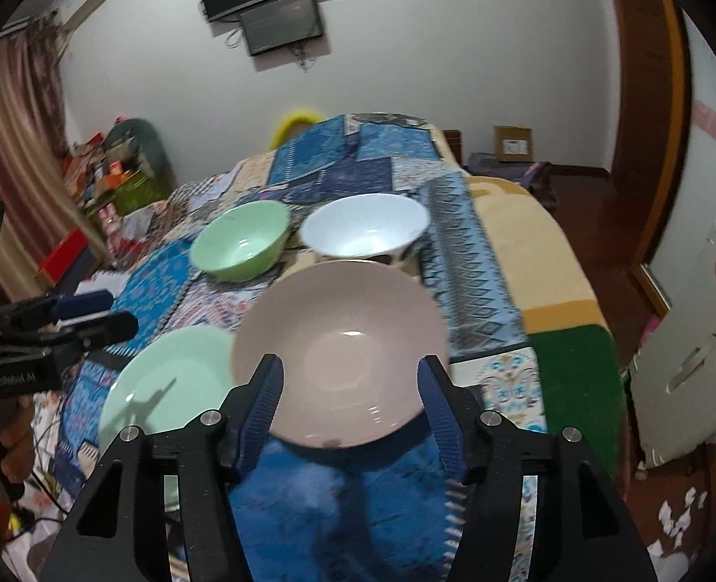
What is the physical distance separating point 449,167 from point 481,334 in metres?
0.460

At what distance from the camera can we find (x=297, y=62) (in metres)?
1.154

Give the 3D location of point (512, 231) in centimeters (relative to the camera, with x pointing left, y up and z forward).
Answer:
(-17.7, 6.8, 29.6)

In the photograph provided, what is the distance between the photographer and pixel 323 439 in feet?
0.525

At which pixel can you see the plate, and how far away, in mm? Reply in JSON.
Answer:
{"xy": [164, 398], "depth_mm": 235}

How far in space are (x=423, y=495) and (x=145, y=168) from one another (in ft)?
6.444

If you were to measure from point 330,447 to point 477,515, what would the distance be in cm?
12.3

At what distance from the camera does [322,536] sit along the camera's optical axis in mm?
141

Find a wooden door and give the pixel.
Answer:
[648, 135]

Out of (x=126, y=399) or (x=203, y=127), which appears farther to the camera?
(x=203, y=127)

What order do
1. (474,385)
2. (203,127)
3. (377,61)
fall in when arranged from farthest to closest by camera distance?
1. (203,127)
2. (377,61)
3. (474,385)

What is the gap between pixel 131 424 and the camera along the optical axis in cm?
20.8

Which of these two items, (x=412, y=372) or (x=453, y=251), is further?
(x=453, y=251)

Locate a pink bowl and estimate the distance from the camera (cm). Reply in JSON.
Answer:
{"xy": [343, 356], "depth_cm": 25.0}

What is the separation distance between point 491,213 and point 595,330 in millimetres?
188

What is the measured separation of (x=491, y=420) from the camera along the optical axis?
7.2cm

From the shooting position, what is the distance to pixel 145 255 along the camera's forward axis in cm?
83.7

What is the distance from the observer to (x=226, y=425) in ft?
0.231

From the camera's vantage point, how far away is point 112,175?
1.107 metres

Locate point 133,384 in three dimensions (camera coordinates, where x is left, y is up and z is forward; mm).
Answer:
(245, -103, 238)
